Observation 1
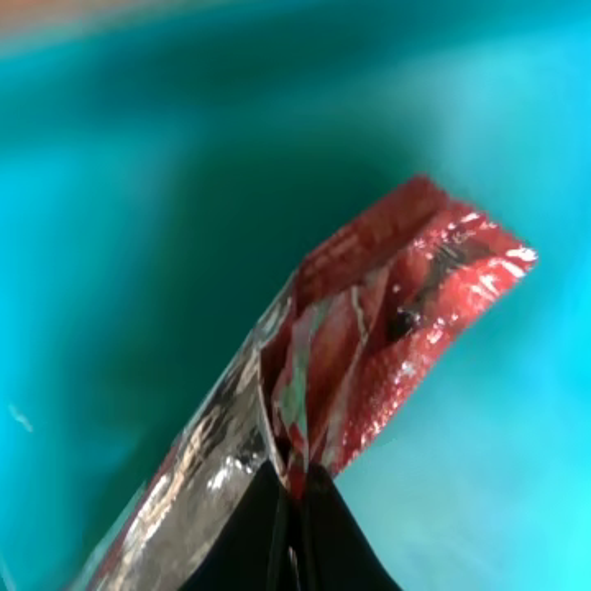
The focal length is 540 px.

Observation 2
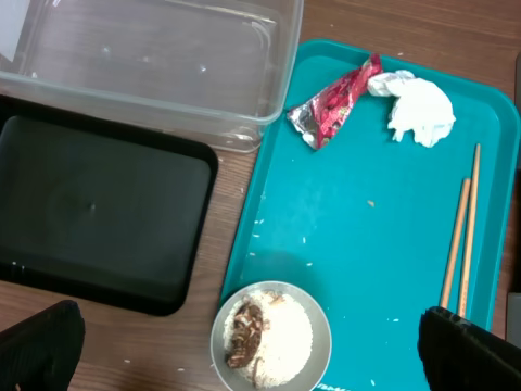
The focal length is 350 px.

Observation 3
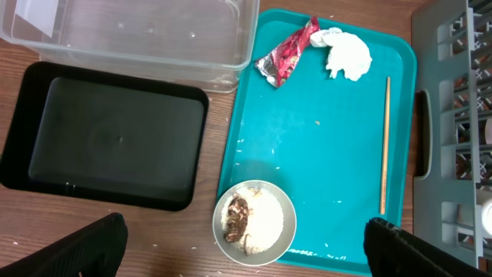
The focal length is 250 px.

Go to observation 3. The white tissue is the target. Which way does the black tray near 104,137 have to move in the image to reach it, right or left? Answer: right
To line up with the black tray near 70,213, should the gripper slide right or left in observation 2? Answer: left
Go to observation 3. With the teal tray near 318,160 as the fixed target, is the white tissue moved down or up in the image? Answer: down
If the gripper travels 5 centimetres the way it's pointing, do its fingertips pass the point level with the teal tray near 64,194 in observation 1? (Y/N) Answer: Y
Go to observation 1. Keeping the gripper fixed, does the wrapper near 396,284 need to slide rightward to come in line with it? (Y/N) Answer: N
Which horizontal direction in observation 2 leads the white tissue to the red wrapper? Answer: left
